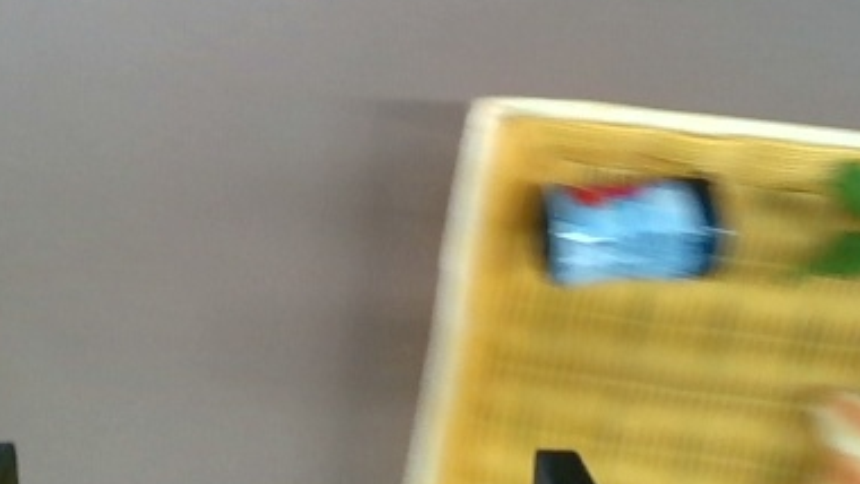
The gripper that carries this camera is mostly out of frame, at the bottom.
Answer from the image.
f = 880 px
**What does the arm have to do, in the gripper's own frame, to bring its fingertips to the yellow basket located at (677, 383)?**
187 millimetres right, then 94 millimetres down, then 279 millimetres forward.

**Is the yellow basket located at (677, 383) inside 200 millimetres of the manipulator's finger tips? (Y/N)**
N.

